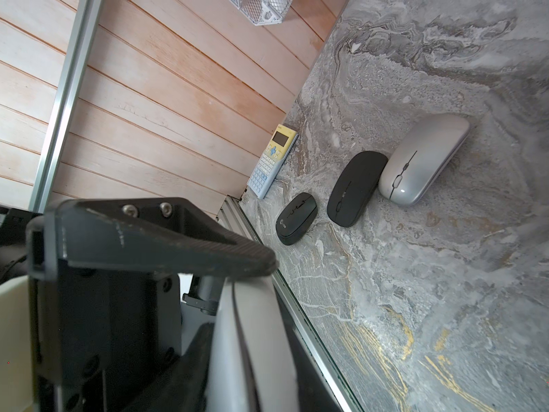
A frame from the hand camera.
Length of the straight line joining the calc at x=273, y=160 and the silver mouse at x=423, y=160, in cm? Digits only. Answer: 30.3
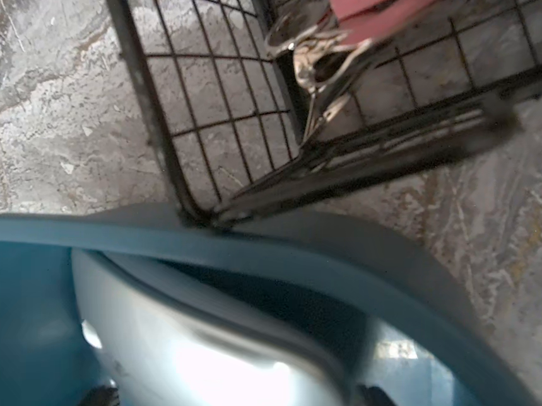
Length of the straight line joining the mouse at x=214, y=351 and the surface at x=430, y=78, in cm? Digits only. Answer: 8.6
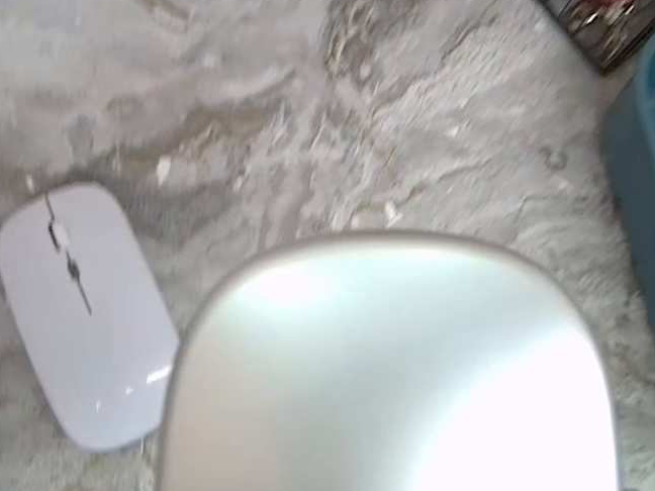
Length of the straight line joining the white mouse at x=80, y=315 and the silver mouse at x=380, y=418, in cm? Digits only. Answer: 25.7
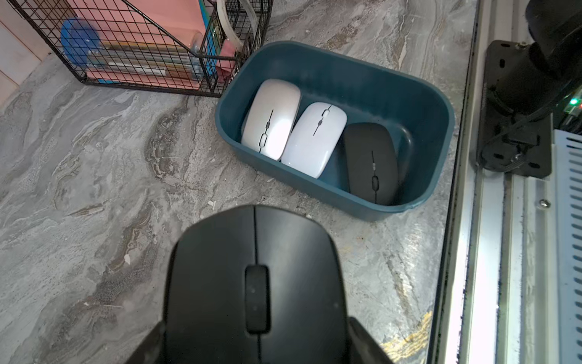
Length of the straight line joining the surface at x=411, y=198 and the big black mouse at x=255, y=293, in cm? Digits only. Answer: 24.1
